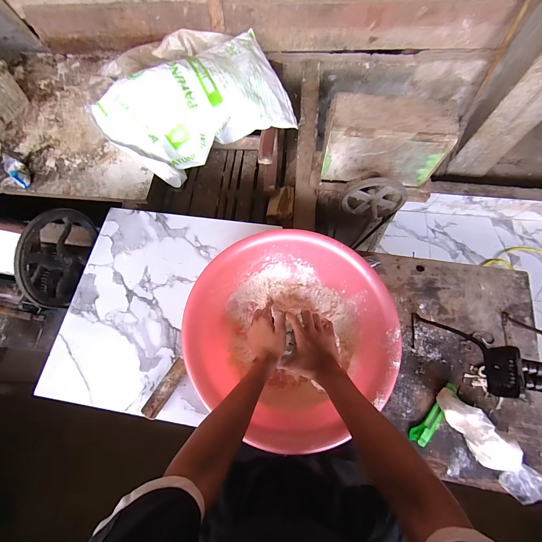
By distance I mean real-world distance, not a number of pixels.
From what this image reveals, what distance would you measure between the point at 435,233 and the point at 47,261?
5.878 ft

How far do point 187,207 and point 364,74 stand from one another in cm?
106.3

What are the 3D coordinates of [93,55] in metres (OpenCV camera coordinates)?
(-0.848, -1.029, 1.362)

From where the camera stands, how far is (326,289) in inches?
27.21

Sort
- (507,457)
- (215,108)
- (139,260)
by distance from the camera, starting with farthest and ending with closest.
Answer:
(215,108) → (139,260) → (507,457)

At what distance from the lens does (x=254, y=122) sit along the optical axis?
105.8 cm

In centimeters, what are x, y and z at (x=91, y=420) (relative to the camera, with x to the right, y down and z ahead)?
(-81.2, 67.7, 128.8)

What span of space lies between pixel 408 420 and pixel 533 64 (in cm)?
150.5

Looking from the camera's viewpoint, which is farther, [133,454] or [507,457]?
[133,454]

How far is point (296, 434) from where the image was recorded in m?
0.500

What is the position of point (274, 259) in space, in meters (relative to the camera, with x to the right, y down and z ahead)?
(0.009, -0.026, 0.668)

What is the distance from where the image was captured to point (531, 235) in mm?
1642

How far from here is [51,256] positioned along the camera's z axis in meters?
0.737

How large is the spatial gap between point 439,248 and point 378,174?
902 mm

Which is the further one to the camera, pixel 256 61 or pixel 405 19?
pixel 405 19

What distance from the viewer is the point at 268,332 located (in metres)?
0.565

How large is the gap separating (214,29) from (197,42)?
0.302 ft

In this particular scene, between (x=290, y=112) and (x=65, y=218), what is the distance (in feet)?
2.816

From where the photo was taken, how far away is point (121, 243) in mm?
768

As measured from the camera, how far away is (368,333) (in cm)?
60.8

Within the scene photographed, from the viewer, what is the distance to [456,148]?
158.8 centimetres

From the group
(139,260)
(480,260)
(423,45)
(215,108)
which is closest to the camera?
(139,260)
